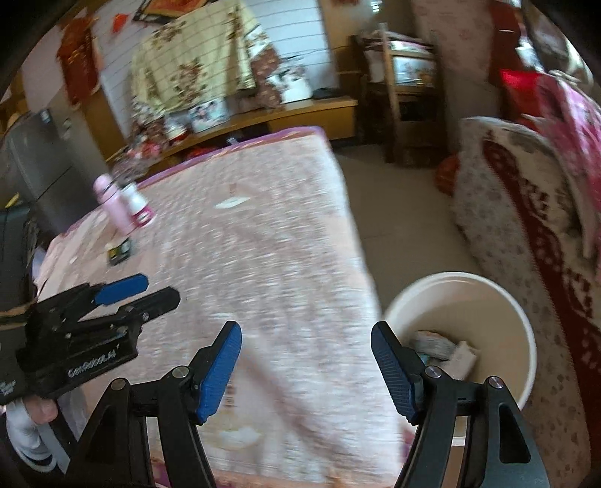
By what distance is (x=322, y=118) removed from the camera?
3.928ft

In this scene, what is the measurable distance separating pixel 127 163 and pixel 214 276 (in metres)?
1.62

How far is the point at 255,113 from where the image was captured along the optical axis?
50.44 inches

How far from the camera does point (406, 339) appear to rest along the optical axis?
44.3cm

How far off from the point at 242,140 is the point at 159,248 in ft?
4.16

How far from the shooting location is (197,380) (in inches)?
2.78

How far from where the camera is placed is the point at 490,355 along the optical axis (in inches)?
12.03

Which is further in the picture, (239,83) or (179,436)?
(239,83)

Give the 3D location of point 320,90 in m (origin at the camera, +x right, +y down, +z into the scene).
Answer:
(0.130, -1.221, 1.267)

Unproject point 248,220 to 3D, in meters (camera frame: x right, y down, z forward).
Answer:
(-0.087, -0.074, 0.366)

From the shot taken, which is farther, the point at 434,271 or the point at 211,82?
the point at 211,82

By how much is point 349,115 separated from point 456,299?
128.8 centimetres

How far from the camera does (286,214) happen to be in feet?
1.17

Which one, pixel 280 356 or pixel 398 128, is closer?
pixel 280 356

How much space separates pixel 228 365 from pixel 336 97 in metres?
1.65

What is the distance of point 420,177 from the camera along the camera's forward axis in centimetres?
113.0

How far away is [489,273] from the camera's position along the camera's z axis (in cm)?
61.1

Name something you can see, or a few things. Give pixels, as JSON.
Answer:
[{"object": "white bucket", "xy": [526, 338]}]
